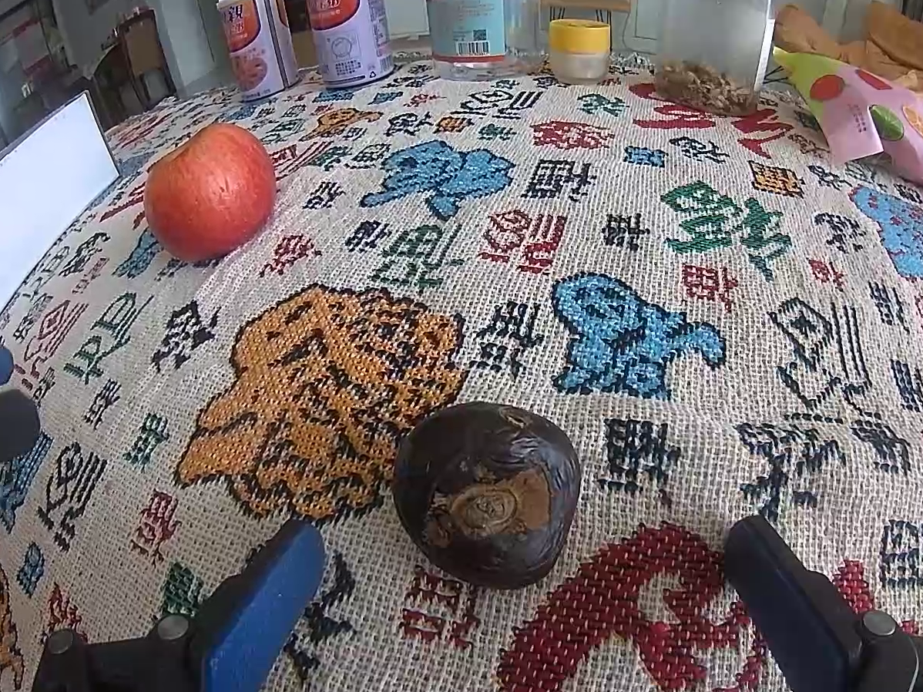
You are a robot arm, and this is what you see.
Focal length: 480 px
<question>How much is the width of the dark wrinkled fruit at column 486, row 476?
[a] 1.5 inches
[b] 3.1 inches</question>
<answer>a</answer>
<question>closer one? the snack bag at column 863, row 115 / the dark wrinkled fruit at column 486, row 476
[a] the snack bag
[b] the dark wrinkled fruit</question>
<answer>b</answer>
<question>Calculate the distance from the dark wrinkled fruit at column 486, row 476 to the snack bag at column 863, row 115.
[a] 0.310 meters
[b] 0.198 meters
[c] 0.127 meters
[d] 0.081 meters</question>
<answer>a</answer>
